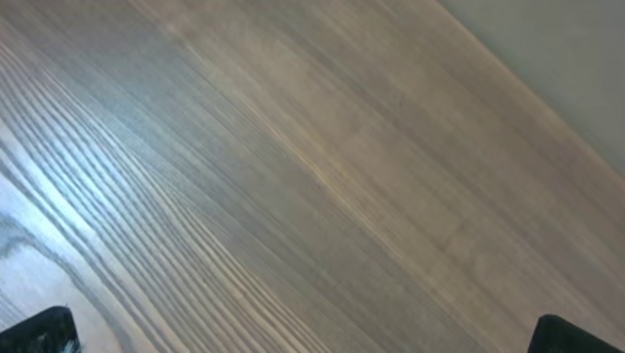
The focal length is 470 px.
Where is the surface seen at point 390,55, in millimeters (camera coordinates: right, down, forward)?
(104, -160, 622)

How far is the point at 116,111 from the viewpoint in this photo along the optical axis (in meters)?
0.454

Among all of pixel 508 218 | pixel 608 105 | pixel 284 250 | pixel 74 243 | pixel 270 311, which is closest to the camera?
pixel 74 243

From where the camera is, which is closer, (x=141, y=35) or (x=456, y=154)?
(x=141, y=35)

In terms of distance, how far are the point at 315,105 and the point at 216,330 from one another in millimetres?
269

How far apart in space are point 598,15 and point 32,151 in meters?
0.670

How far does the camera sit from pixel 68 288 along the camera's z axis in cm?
37.9

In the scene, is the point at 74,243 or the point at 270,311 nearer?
the point at 74,243

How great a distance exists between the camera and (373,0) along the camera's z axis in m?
0.655

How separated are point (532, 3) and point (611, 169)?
271 mm

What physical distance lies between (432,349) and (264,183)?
0.776ft

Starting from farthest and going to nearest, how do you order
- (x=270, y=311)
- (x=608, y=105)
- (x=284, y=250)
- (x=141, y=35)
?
1. (x=608, y=105)
2. (x=141, y=35)
3. (x=284, y=250)
4. (x=270, y=311)

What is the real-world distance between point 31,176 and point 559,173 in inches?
24.87

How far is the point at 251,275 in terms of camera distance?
0.437 metres

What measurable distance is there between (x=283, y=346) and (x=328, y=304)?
0.193 feet

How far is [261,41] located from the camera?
0.554 metres

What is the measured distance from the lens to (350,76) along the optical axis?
1.906ft

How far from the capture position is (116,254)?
0.403 meters

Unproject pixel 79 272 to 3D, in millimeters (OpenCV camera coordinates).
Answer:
(-193, 79, 386)

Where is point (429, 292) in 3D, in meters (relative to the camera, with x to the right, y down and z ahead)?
(0.123, 0.122, 0.497)

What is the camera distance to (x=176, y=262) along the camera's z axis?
417 mm

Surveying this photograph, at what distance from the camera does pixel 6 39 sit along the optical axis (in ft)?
1.454

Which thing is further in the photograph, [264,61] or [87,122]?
[264,61]
